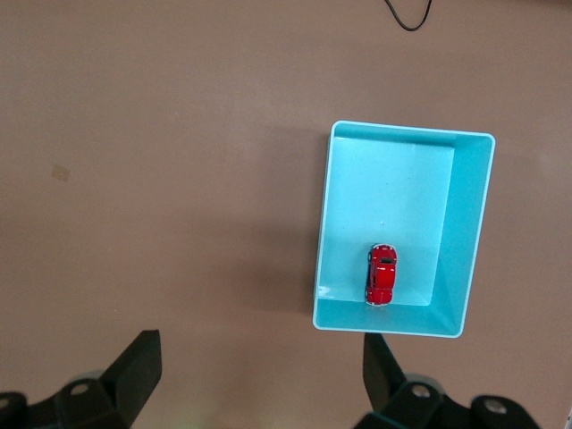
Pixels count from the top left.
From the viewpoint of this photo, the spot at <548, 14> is 56.7 centimetres away.
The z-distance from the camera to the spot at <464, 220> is 55.5 centimetres.
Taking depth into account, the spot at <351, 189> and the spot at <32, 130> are 55.8 centimetres apart.
